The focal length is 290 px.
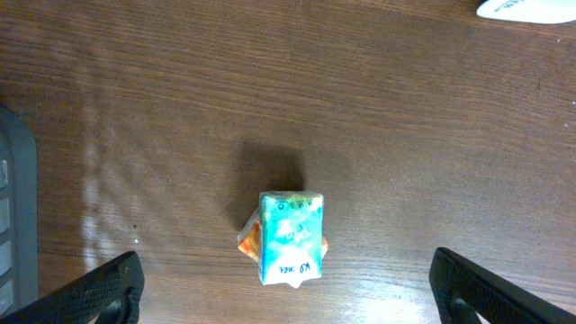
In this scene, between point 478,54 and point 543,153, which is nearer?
point 478,54

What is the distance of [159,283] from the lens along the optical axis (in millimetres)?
301

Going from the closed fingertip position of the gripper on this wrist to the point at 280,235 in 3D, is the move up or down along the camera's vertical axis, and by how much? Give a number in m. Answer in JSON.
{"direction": "down", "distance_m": 0.025}

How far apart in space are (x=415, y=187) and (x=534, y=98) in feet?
0.451

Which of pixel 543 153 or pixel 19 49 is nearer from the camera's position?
pixel 19 49

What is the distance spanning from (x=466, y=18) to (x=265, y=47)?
17.8 cm

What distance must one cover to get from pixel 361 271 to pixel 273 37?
0.247 metres

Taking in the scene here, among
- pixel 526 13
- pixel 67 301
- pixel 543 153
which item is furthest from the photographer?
pixel 543 153

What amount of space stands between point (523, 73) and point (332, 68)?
0.585 feet

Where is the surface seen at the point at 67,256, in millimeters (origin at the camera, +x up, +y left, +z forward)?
(-93, 220, 289)

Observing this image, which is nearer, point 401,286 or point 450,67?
point 450,67

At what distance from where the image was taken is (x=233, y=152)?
0.272 m

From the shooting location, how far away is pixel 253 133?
0.883ft

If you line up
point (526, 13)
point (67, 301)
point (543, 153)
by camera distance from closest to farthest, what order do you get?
point (67, 301) < point (526, 13) < point (543, 153)

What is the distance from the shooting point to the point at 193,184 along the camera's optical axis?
0.912 ft

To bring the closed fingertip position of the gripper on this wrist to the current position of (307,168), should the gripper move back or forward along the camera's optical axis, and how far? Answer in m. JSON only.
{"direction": "forward", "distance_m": 0.184}

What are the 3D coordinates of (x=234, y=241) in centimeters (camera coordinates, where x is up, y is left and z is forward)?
(-8.0, 5.4, 29.4)

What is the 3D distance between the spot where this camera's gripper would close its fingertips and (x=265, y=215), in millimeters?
142

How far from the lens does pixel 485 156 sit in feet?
0.933

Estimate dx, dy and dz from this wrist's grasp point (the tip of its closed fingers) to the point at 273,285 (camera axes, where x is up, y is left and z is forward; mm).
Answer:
(-96, 15, 213)

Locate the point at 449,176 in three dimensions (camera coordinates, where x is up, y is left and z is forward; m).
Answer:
(-0.014, -0.160, 0.288)

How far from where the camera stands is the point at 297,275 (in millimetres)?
246

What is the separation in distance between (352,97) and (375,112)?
0.026m

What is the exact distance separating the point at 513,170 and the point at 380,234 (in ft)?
0.482

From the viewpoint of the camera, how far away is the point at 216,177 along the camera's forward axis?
0.277 meters

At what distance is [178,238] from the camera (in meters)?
0.290

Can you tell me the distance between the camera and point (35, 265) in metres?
0.284
